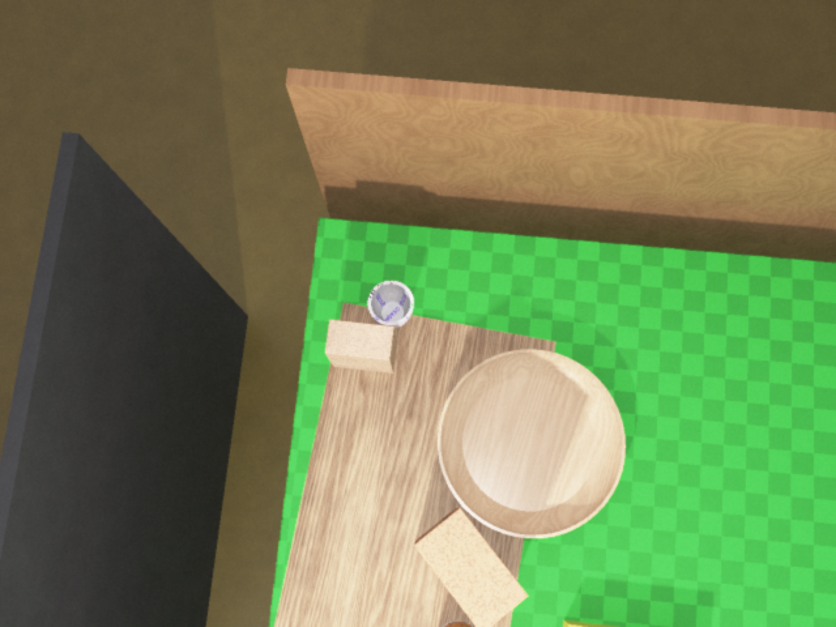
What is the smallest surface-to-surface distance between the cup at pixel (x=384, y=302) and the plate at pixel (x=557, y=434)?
10.5 cm
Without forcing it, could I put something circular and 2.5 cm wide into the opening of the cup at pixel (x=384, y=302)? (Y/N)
Y
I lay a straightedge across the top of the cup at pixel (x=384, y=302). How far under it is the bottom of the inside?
6.1 cm
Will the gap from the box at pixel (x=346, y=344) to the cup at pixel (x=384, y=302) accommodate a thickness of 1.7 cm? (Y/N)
N
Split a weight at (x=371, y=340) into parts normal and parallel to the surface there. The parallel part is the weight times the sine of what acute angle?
0°
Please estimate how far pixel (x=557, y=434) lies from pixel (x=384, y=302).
29.3 cm
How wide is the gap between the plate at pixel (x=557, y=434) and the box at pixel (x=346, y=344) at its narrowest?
8.3 cm
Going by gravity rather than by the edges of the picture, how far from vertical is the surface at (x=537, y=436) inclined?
90°
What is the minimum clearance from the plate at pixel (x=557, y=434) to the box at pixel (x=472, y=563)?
0.7 cm
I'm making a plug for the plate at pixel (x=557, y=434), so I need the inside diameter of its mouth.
23.7 cm
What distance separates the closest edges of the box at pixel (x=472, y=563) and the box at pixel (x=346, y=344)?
19.7 cm
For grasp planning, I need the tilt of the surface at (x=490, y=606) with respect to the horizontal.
0°
